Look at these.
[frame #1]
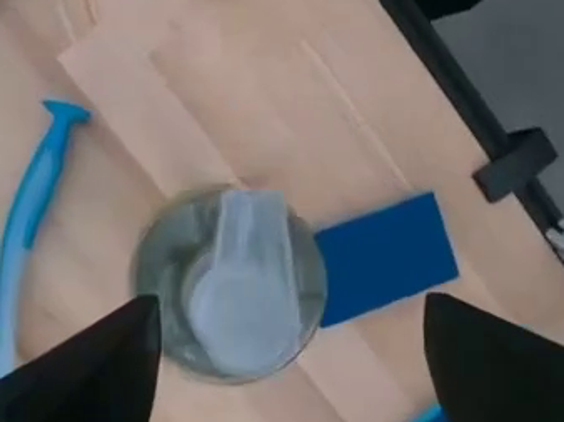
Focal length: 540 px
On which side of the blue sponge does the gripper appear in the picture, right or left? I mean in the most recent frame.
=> left
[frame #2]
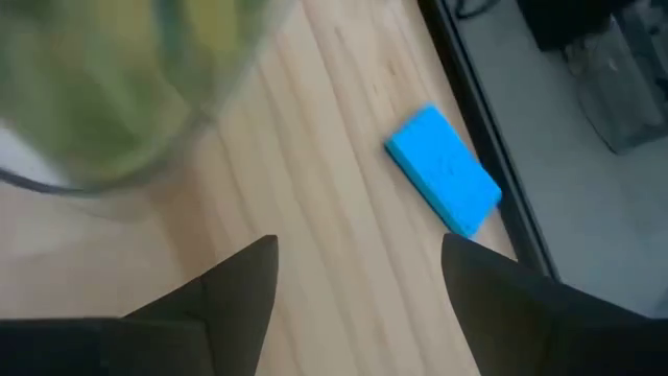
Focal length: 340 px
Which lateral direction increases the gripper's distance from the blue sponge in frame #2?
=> left
